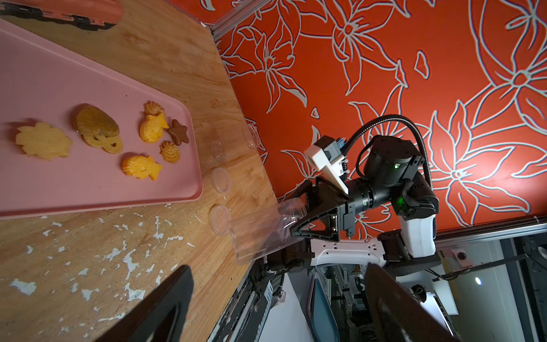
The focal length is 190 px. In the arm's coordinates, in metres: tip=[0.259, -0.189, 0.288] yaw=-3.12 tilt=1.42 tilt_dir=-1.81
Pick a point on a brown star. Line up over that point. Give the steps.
Brown star: pixel (177, 131)
Where the gripper would land: (39, 324)
Error right in the image ≈ 0.008 m
Error up in the image ≈ 0.301 m
Image right, in the arm's axes = (cos(yaw), sin(yaw)) = (cos(-3.12), sin(-3.12)) = (-1.000, -0.022)
Image up, in the arm's axes = (-sin(yaw), cos(yaw)) = (0.022, -1.000)
Move = error right × image right + error up × image up = 0.008 × (-1.000, -0.022) + 0.301 × (0.022, -1.000) = (-0.001, -0.301) m
Goal = tip + move = (0.259, -0.189) + (-0.001, -0.301) = (0.258, -0.490) m
Length of the move = √((-0.001)² + (-0.301)²) = 0.301 m
Lined up before the move (within 0.02 m)? 0.301 ≥ 0.02, so no
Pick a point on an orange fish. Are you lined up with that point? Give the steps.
Orange fish: pixel (139, 166)
Where the gripper would land: (39, 324)
Error right in the image ≈ -0.011 m (as if seen from straight overhead; perspective puts the point's pixel right of the landing spot)
Error up in the image ≈ 0.188 m
Image right, in the arm's axes = (cos(yaw), sin(yaw)) = (cos(-3.12), sin(-3.12)) = (-1.000, -0.022)
Image up, in the arm's axes = (-sin(yaw), cos(yaw)) = (0.022, -1.000)
Move = error right × image right + error up × image up = -0.011 × (-1.000, -0.022) + 0.188 × (0.022, -1.000) = (0.015, -0.188) m
Goal = tip + move = (0.259, -0.189) + (0.015, -0.188) = (0.274, -0.377) m
Length of the move = √(0.015² + (-0.188)²) = 0.189 m
Lined up (within 0.02 m)? 0.189 ≥ 0.02, so no
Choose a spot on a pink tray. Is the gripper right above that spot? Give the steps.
Pink tray: pixel (50, 80)
Where the gripper would land: (39, 324)
Error right in the image ≈ -0.151 m (as if seen from straight overhead; perspective puts the point's pixel right of the landing spot)
Error up in the image ≈ 0.222 m
Image right, in the arm's axes = (cos(yaw), sin(yaw)) = (cos(-3.12), sin(-3.12)) = (-1.000, -0.022)
Image up, in the arm's axes = (-sin(yaw), cos(yaw)) = (0.022, -1.000)
Move = error right × image right + error up × image up = -0.151 × (-1.000, -0.022) + 0.222 × (0.022, -1.000) = (0.156, -0.219) m
Goal = tip + move = (0.259, -0.189) + (0.156, -0.219) = (0.415, -0.408) m
Length of the move = √(0.156² + (-0.219)²) = 0.269 m
Lined up (within 0.02 m)? 0.269 ≥ 0.02, so no
